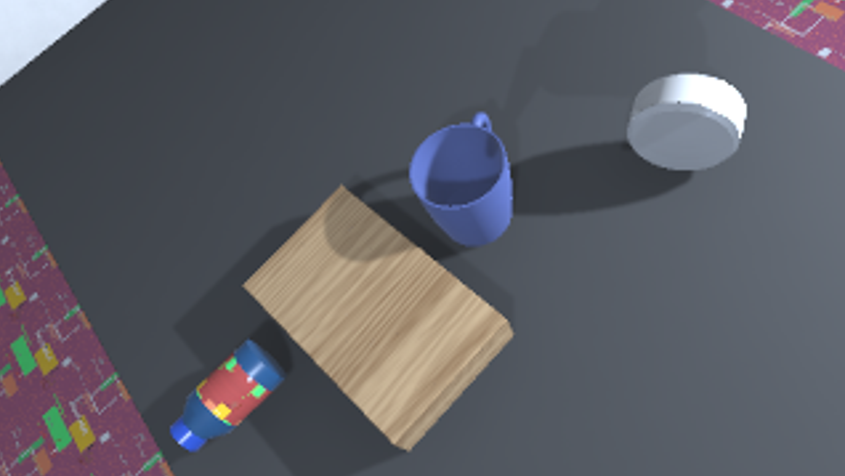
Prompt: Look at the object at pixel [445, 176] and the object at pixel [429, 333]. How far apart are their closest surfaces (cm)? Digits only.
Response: 2.6

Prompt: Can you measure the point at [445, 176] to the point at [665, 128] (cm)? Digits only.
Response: 18.6

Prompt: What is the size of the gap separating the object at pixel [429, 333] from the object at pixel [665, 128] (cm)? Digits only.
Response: 18.1

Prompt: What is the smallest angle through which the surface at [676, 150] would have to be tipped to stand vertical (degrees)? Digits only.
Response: 0

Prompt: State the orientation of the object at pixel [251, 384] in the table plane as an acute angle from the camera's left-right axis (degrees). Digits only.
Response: 42

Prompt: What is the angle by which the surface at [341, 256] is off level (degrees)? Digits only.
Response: 0

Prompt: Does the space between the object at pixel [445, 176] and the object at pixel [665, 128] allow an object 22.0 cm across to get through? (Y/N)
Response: N.

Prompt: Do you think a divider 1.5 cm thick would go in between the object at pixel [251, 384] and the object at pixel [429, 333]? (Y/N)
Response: Y.

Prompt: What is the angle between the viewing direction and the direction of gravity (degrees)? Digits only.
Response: 32

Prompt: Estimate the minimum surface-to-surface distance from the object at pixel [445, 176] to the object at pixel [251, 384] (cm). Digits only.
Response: 18.4

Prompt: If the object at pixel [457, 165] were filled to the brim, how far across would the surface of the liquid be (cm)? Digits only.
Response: 7.5

